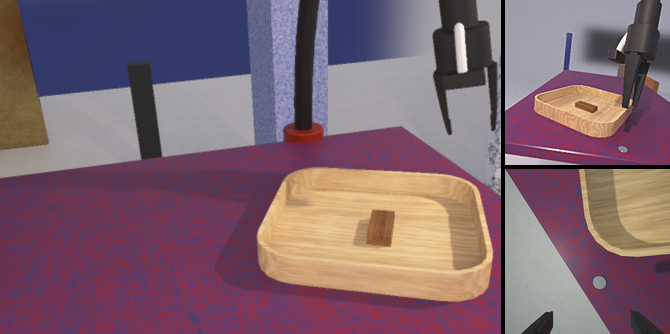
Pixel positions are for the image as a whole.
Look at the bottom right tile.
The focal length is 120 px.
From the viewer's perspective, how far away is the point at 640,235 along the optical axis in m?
0.178

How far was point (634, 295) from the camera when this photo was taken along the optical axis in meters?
0.189

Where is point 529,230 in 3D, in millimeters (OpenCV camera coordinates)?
(-572, -202, 1217)

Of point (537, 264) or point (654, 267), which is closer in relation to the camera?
point (654, 267)

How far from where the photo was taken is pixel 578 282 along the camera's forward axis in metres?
0.207

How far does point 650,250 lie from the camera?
5.59 inches

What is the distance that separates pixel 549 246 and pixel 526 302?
0.646 metres

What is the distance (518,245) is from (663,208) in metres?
1.354

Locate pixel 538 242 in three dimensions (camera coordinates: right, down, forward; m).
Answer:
(-0.480, -0.083, 1.205)

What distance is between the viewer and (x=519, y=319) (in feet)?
4.317

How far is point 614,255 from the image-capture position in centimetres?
19.2

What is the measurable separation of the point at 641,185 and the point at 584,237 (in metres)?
0.112

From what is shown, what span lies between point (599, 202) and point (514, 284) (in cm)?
142.4

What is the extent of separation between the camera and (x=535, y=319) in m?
1.273

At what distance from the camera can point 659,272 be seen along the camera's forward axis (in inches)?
7.05

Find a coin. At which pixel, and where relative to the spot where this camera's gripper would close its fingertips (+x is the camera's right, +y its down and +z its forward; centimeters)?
[599,282], offset (1.6, -0.2, 10.1)
